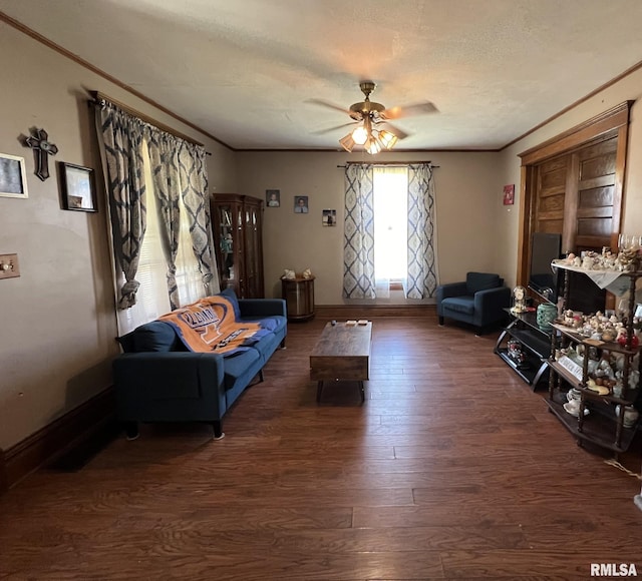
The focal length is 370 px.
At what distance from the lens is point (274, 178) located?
18.8ft

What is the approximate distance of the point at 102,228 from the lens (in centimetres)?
279

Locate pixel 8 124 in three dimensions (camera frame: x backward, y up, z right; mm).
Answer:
(-2090, 941, -1772)

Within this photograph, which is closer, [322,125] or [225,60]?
[225,60]

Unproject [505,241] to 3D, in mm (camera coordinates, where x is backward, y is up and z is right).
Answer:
(-5457, 720, 2725)

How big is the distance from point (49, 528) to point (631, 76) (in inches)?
186

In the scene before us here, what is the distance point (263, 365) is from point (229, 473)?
1.30 meters

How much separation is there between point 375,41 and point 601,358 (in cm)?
257

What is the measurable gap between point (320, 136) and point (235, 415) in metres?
3.56

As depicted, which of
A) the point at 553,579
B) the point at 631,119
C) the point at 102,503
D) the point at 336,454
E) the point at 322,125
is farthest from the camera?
the point at 322,125

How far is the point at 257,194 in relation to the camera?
5781 mm

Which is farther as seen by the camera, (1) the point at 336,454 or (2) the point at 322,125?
(2) the point at 322,125

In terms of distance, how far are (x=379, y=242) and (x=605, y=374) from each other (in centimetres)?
377

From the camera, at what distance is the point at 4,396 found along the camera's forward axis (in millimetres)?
2084

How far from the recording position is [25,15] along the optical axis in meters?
2.03

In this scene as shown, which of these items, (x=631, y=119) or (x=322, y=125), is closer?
(x=631, y=119)

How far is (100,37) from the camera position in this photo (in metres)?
2.27

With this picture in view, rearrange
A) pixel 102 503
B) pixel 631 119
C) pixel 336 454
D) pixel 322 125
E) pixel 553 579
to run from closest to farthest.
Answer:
pixel 553 579 < pixel 102 503 < pixel 336 454 < pixel 631 119 < pixel 322 125

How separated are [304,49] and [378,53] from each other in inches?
19.8

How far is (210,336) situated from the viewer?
11.1ft

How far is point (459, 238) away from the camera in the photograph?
5.84 m

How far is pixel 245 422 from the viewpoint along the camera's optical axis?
2.79 meters

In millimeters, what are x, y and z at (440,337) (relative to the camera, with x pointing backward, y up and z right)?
(-4871, -616, 1584)
